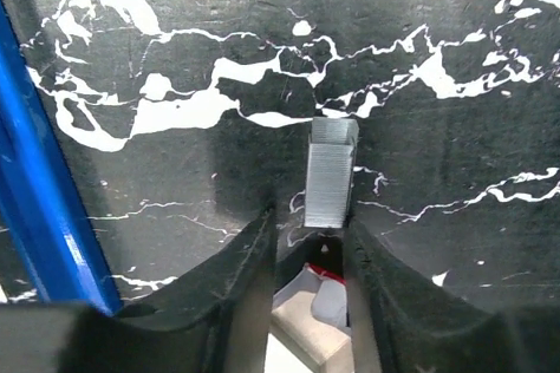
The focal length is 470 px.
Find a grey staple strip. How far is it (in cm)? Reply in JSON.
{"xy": [331, 172], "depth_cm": 13.6}
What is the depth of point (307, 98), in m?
0.132
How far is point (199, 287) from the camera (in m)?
0.087
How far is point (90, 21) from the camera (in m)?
0.120
